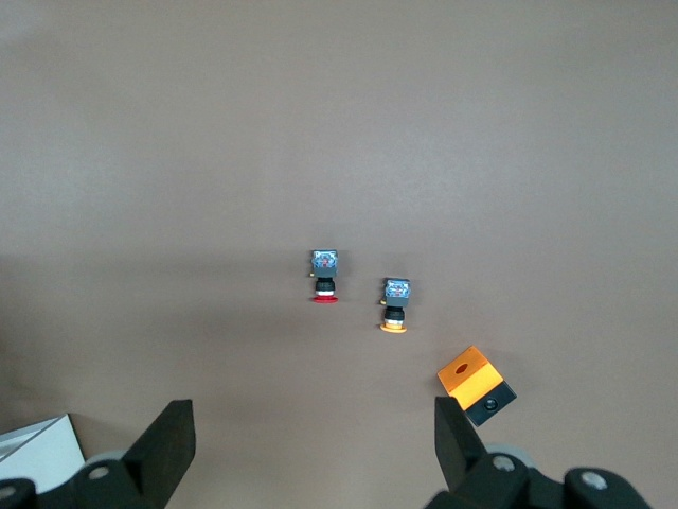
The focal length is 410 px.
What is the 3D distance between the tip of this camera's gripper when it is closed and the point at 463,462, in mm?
67

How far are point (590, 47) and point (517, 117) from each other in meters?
0.138

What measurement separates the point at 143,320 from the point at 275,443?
285 millimetres

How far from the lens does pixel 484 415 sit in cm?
56.3

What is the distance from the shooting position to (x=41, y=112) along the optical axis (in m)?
0.600

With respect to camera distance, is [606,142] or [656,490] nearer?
[606,142]

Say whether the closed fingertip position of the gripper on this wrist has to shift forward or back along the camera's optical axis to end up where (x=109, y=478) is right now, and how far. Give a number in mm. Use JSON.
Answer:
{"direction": "back", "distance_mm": 63}

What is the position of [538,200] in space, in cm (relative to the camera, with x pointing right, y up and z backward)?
(29.1, 8.1, -60.2)

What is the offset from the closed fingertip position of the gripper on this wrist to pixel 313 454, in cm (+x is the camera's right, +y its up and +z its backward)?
(-3.5, -25.8, -49.0)

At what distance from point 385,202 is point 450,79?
0.198 metres

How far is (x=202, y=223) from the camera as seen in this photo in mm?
614

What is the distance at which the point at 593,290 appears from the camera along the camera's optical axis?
615 mm

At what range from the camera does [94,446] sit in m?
0.656

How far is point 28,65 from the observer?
593 mm

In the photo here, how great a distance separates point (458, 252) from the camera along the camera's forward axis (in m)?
0.613

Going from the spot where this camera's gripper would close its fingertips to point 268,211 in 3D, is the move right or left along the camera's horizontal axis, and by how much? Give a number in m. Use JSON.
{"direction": "left", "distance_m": 0.098}

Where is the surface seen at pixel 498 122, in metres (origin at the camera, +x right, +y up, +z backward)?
(0.227, 0.193, -0.590)

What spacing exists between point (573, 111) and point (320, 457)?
650 millimetres

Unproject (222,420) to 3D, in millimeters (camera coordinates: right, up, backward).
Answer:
(-189, -261, -649)

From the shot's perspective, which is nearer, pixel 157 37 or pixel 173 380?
pixel 157 37

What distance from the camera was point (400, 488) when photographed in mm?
658

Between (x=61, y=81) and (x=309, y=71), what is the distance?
364 millimetres

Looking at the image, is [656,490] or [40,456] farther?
[656,490]

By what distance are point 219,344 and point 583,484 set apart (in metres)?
0.599

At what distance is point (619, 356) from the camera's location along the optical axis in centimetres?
62.5
